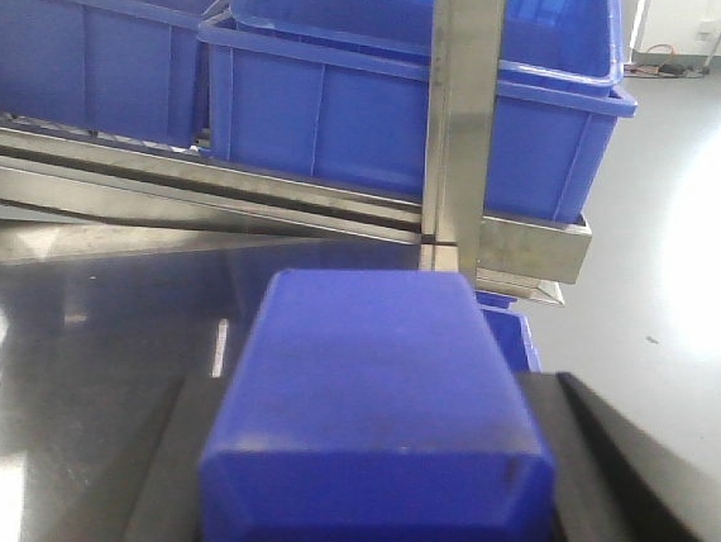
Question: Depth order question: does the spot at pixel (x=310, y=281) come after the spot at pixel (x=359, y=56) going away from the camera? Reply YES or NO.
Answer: NO

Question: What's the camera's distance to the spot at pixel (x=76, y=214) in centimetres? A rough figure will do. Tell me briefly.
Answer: 72 cm or so.

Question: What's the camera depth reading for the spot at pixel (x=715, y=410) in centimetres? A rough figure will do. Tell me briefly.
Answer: 155 cm, roughly.

